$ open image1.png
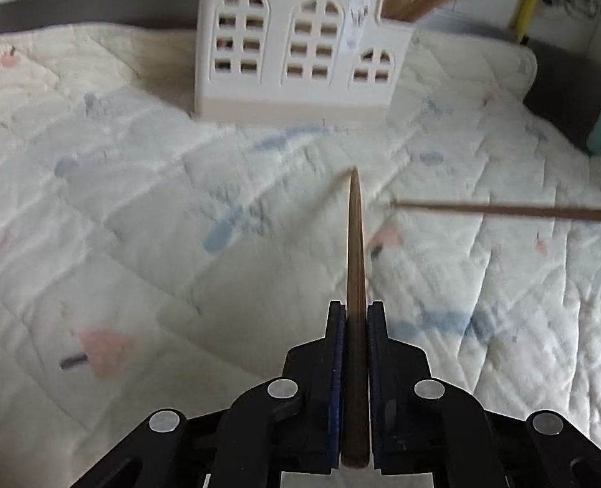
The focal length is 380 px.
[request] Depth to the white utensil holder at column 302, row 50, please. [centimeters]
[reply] 29.2
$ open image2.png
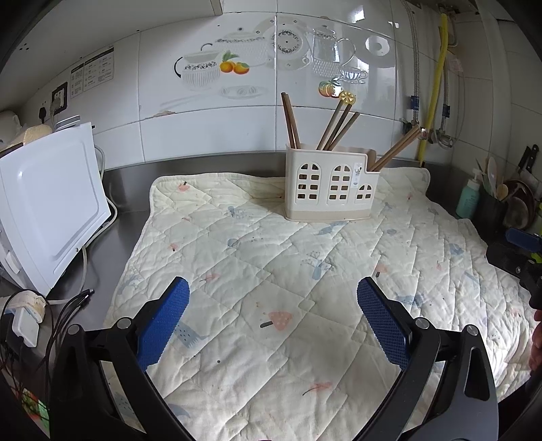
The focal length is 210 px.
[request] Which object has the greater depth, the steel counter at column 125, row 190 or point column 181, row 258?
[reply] steel counter at column 125, row 190
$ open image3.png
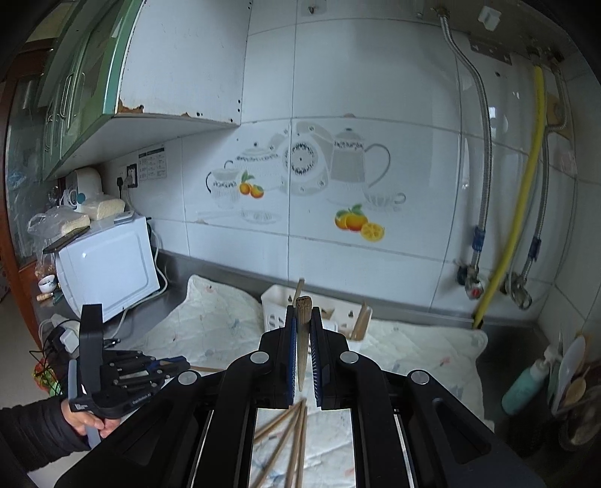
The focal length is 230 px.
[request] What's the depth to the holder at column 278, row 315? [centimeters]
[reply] 40.5
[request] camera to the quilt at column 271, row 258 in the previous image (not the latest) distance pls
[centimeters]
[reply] 31.5
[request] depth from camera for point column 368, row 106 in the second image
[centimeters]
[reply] 44.2
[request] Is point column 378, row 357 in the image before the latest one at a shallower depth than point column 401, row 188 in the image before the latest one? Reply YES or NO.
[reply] YES
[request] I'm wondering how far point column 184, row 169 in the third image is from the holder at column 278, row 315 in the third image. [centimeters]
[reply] 46.9
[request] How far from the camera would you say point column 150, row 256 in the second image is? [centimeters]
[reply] 30.4
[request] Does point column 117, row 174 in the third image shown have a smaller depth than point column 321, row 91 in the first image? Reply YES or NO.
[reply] NO
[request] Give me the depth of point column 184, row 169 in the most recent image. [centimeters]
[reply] 55.0
